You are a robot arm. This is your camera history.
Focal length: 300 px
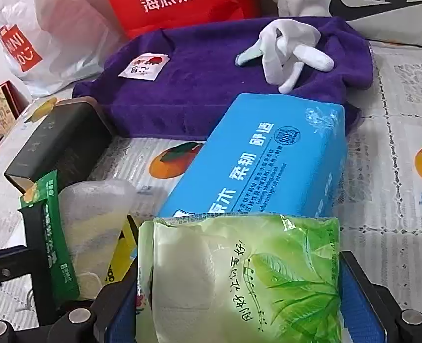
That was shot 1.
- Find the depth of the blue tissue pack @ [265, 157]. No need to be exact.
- 18 cm
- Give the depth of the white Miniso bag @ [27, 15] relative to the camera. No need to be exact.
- 39 cm
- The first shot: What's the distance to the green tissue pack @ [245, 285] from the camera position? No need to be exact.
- 9 cm
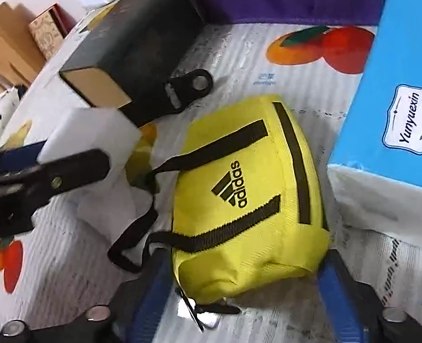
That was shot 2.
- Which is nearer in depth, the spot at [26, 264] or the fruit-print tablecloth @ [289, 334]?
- The fruit-print tablecloth @ [289, 334]
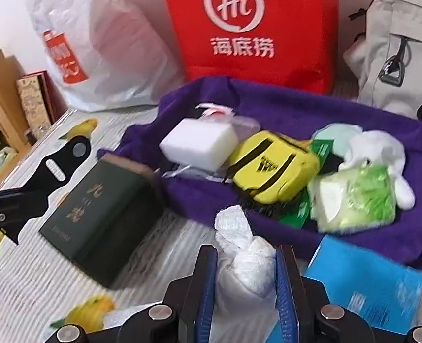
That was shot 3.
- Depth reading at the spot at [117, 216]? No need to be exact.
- 27 cm
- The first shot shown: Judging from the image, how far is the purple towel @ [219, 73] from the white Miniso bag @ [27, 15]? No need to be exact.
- 35 cm
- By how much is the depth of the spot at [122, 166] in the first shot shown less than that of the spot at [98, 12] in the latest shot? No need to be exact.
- 5 cm
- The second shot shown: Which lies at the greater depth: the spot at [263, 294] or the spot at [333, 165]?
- The spot at [263, 294]
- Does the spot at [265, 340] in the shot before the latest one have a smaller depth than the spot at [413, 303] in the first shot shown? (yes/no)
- Yes
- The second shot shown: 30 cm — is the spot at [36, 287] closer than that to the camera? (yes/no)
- Yes
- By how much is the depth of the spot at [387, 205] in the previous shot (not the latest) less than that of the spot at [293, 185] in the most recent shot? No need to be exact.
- 17 cm
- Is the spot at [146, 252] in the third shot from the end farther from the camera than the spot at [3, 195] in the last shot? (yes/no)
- No
